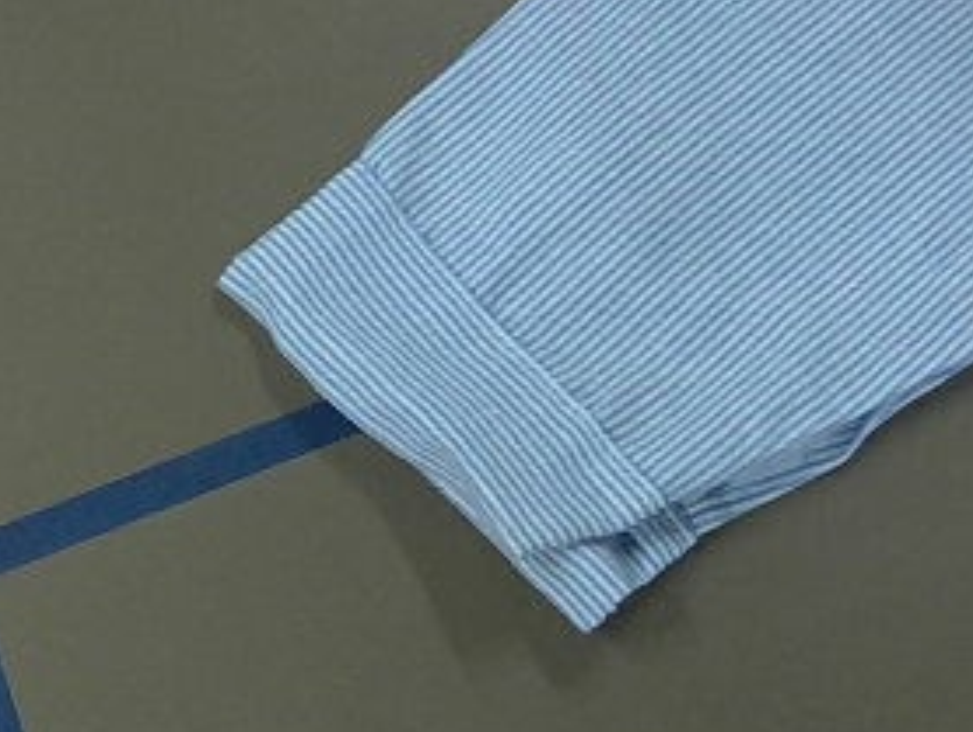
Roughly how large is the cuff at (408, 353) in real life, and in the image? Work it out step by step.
Real size ≈ 11.1 cm
Edges: (288, 221), (627, 594)
Size in pixels = sqrt((627 - 288)^2 + (594 - 221)^2) = 504 px
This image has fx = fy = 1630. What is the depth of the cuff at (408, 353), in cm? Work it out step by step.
Distance = focal length * real size / size in pixels = 1630 * 11.1 / 504 = 35.9 cm
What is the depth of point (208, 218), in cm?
37.6
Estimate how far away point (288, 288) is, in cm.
36.5
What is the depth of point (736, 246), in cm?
36.9
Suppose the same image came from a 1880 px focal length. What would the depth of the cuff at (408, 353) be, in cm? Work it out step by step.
Distance = focal length * real size / size in pixels = 1880 * 11.1 / 504 = 41.4 cm
